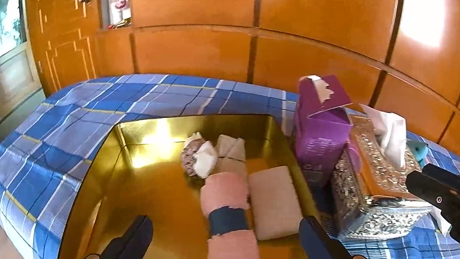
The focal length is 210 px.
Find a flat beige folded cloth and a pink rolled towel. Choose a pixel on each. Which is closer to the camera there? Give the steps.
Flat beige folded cloth: at (274, 204), depth ≈ 23.8 cm
Pink rolled towel: at (230, 227), depth ≈ 20.3 cm
Comparison: 20.3 < 23.8
Closer to the camera: pink rolled towel
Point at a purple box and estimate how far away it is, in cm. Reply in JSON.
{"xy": [322, 130], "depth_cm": 22.0}
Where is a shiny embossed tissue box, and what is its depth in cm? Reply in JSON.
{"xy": [377, 190], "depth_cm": 16.5}
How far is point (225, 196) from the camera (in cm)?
22.4
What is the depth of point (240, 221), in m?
0.21
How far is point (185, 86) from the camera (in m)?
0.52
